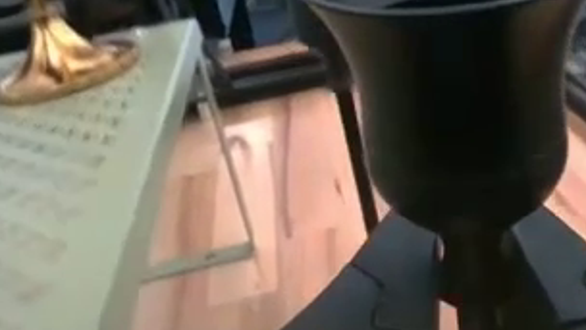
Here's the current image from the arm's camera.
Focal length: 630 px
Could you estimate how far the black candle stick holder @ x=457, y=60 is from the camera, in cm?
Answer: 6.7
If I drew a straight line from the black candle stick holder @ x=457, y=60 to the surface at x=81, y=157, how long would it be, in cm?
Answer: 17.7
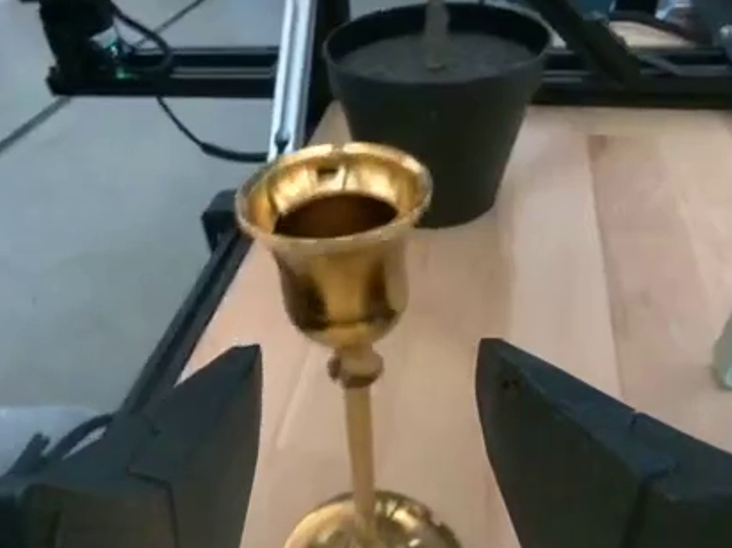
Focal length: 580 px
Could you estimate how far the black pot @ x=440, y=102 is from the camera, in cm?
Answer: 27.3
If I drew a straight line from the surface at x=202, y=443 to the black pot @ x=440, y=102, how long would it be, in cm?
Answer: 23.7
